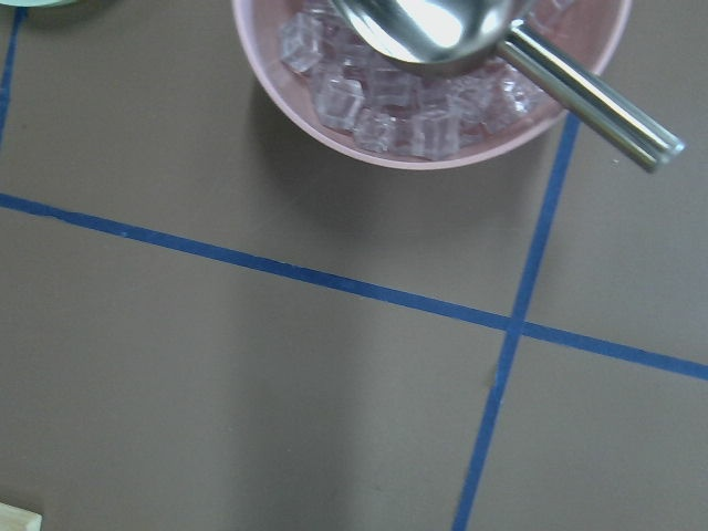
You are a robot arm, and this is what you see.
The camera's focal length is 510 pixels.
Q1. Let me check the distance from point (113, 105) to point (323, 478). Report lengths in mm. Digits only.
A1. 312

Q2. How far is it from point (436, 414) over to point (415, 121) (mm)? Digits only.
A2. 203

Q3. If I drew a straight line from point (230, 419) to point (118, 126), how long would it be (mm)? Digits only.
A3. 230

